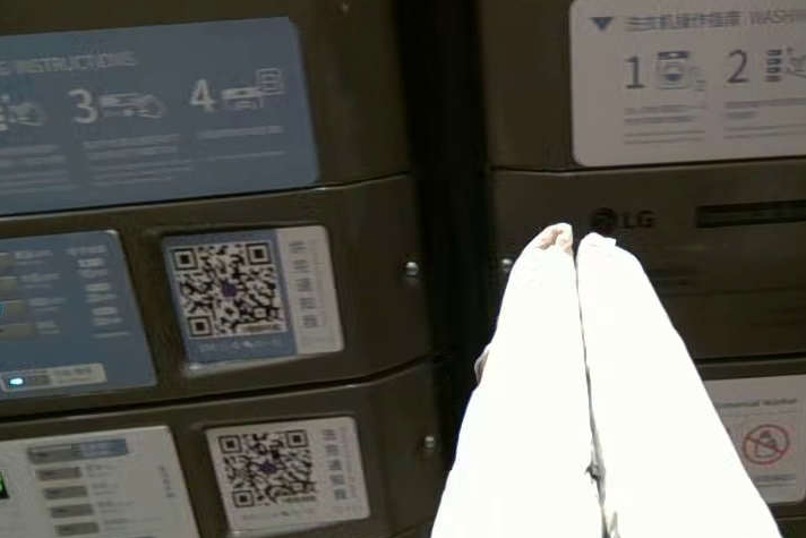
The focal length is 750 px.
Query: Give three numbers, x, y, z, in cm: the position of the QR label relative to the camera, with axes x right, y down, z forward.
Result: (-15.4, 11.0, 51.7)
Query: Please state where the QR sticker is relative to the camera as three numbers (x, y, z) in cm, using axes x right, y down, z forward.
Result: (-17.4, -2.0, 46.1)
